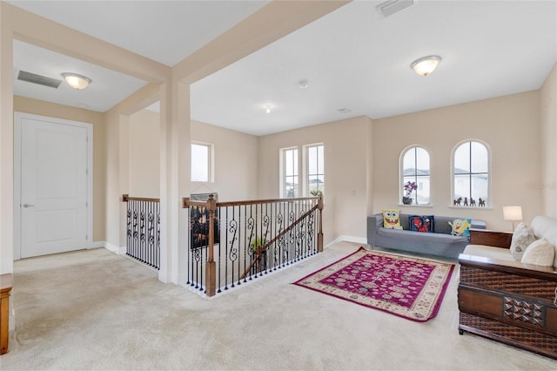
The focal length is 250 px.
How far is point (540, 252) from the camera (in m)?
2.041
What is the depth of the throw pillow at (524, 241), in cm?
263.3
